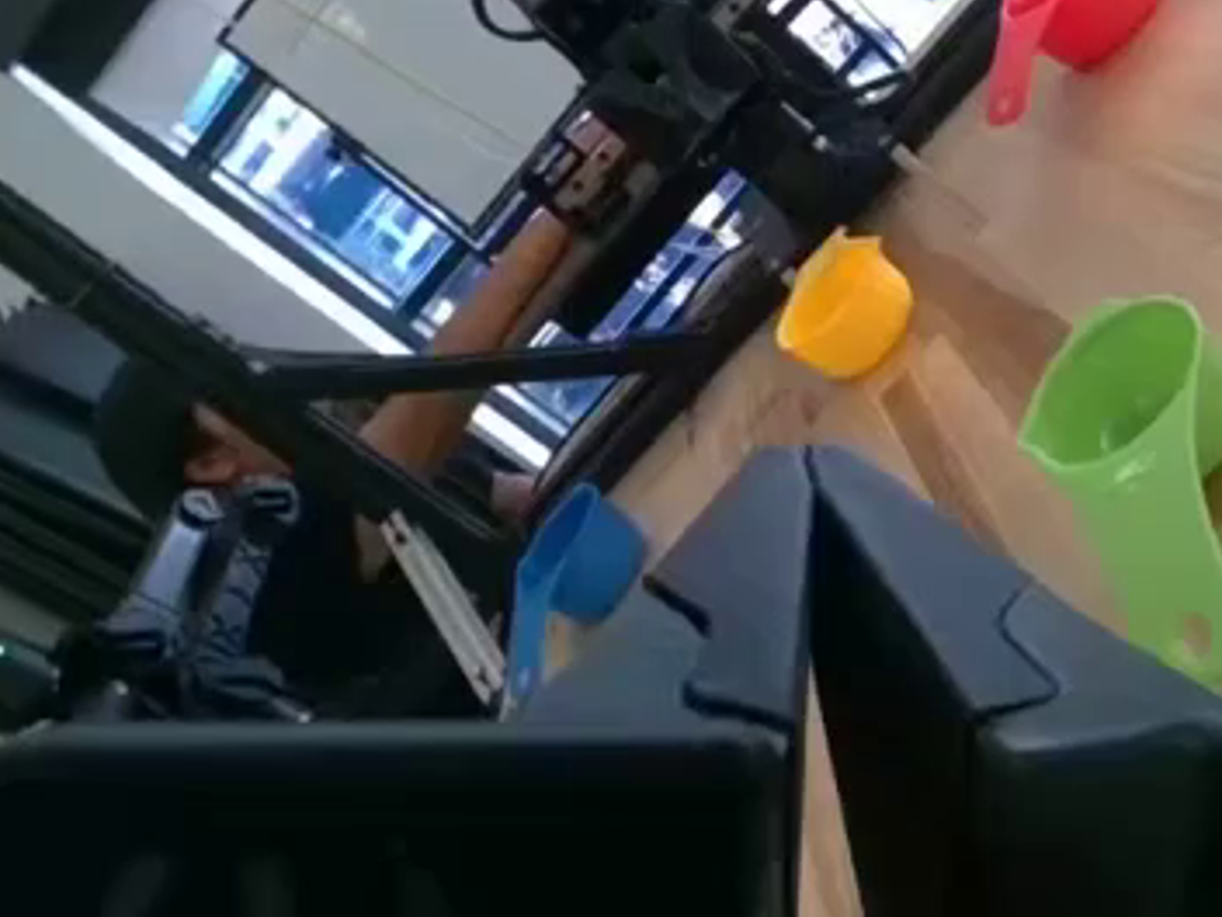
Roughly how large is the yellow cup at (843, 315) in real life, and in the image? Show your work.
Physical size: about 7.7 cm
Opposite edges: (817, 369), (881, 242)
Apparent size = sqrt((881 - 817)^2 + (369 - 242)^2) = 142 px
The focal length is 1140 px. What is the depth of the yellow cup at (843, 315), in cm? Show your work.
Distance from the camera = focal length * physical size / apparent size = 1140 * 7.7 / 142 = 61.8 cm
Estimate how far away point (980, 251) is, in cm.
57.1
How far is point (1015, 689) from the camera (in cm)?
6.2
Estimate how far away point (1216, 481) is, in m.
0.340
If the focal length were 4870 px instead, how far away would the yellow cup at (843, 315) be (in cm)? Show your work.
Distance from the camera = focal length * physical size / apparent size = 4870 * 7.7 / 142 = 264.1 cm
